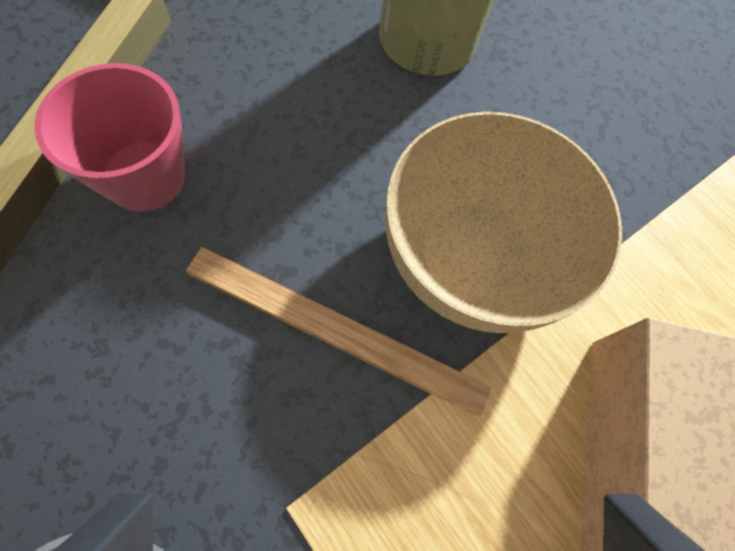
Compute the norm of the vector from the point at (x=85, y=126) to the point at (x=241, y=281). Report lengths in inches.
5
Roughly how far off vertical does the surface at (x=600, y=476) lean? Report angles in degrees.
0
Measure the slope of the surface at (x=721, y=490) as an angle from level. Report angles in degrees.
0
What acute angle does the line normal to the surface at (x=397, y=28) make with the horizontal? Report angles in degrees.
0
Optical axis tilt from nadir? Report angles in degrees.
21
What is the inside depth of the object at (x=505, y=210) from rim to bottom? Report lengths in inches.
2
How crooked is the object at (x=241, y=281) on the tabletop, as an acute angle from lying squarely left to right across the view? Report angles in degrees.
25
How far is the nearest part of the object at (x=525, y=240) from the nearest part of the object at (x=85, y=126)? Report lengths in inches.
4
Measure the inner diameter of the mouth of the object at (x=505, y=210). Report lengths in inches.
4
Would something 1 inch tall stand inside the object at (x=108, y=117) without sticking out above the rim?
yes
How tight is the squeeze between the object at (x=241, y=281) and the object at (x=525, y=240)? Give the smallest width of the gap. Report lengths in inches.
1
